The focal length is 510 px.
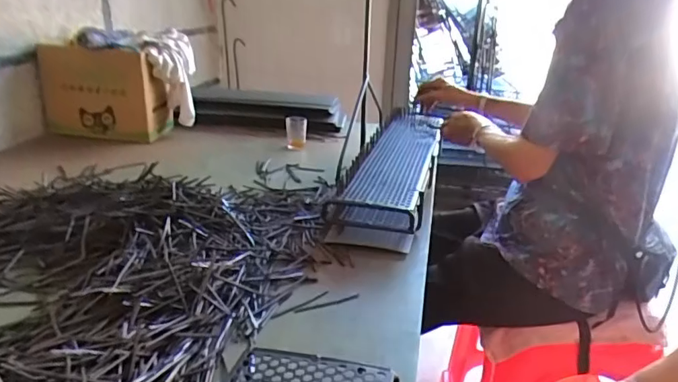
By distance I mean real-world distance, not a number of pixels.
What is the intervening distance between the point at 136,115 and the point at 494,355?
3.628ft

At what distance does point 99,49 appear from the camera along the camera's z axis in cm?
135.2

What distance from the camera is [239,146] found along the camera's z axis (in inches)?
60.19

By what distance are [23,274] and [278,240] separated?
38.1 centimetres

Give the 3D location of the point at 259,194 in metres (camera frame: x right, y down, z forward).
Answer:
(-0.170, 0.006, 1.086)

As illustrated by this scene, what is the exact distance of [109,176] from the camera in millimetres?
1185

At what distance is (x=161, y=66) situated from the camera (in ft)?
4.618

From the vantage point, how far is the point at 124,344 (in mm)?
533

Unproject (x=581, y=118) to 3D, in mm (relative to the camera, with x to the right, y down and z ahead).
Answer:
(378, -114, 795)

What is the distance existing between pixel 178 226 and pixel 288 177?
445 mm

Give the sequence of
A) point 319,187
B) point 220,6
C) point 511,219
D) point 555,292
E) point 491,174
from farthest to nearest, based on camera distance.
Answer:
point 491,174, point 220,6, point 319,187, point 511,219, point 555,292

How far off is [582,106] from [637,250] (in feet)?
0.916

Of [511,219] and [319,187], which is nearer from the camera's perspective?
[511,219]

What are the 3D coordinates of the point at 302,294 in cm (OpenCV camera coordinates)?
(-5.2, 14.7, 72.3)

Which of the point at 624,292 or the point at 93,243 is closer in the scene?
the point at 93,243

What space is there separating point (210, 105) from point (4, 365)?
3.829ft

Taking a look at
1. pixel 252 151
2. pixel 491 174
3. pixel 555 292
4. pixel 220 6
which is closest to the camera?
pixel 555 292

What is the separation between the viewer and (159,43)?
136.1 cm

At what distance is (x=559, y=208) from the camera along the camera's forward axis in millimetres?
855

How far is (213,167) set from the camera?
125.6 cm

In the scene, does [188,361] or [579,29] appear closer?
[188,361]

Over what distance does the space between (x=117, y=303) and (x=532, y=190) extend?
0.671 m

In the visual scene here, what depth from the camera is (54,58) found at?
1.359m
